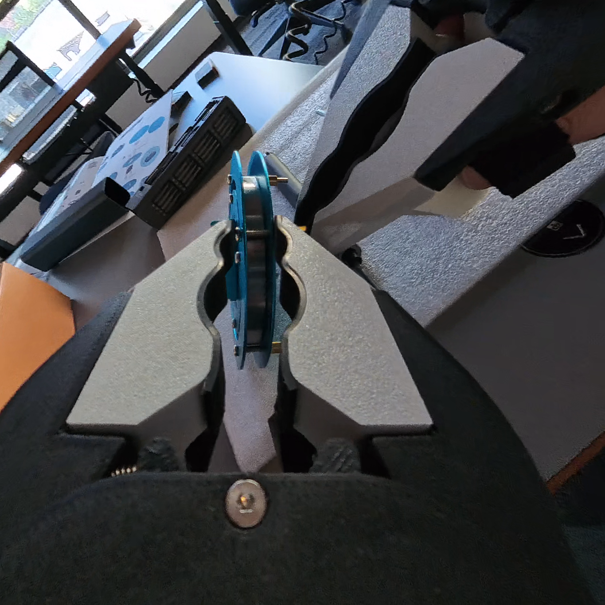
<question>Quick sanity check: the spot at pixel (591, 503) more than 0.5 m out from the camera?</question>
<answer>No</answer>
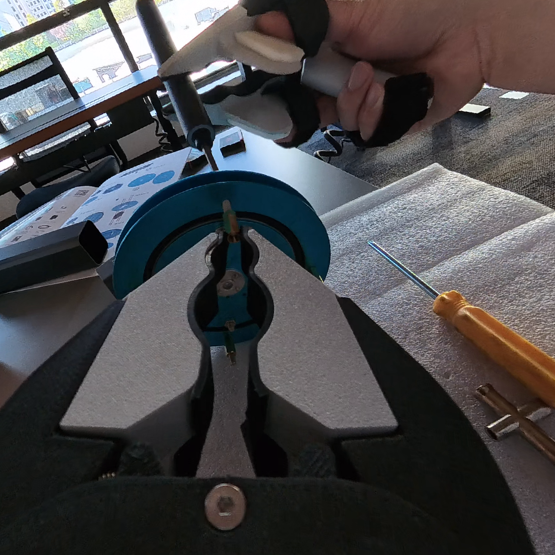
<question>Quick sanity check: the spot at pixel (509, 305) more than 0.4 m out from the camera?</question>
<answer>No</answer>
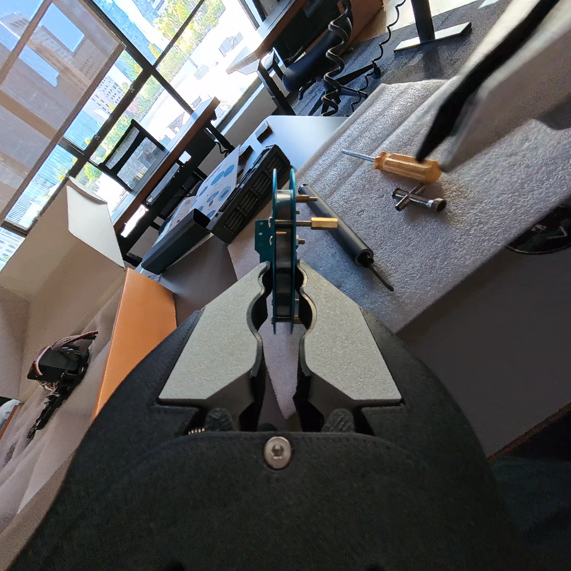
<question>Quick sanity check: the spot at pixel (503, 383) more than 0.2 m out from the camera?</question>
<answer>No</answer>
